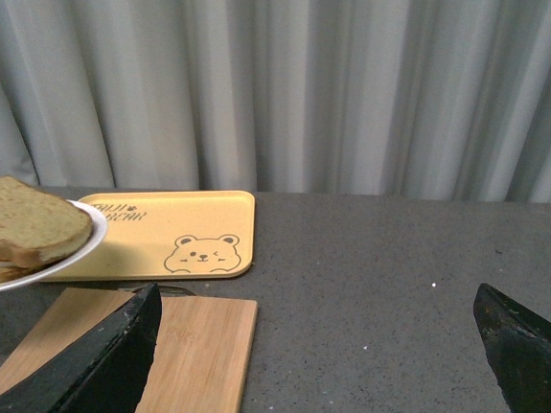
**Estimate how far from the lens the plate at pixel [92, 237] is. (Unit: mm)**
Around 431 millimeters

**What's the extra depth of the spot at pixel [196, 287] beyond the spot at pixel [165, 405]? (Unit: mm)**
Around 157 millimeters

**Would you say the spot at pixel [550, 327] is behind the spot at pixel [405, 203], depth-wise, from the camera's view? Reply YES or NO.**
NO

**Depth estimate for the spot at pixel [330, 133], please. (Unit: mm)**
Around 700 millimeters

